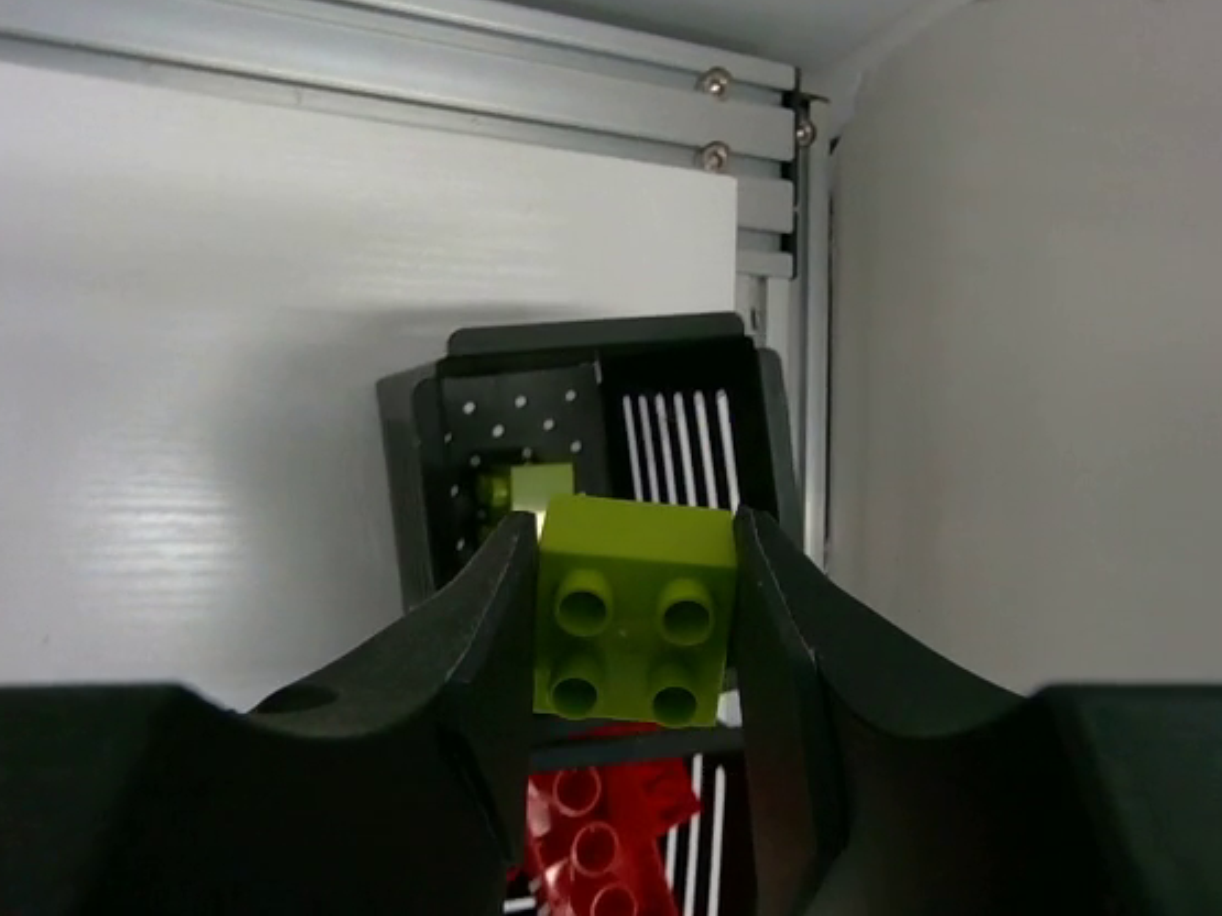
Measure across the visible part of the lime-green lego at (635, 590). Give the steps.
True size ≈ 3.2 cm
Edge pixels: (624, 719), (643, 504)
Apparent size = √((643 − 624)² + (719 − 504)²) = 216 px
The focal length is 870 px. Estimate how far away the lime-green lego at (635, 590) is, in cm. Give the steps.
Distance = focal length × true size ÷ apparent size = 870 × 3.2 ÷ 216 = 12.9 cm
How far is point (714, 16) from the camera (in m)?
0.327
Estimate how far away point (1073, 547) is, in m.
0.270
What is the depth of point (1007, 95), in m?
0.298
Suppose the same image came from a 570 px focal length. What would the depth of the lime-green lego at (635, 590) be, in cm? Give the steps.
Distance = focal length × true size ÷ apparent size = 570 × 3.2 ÷ 216 = 8.4 cm
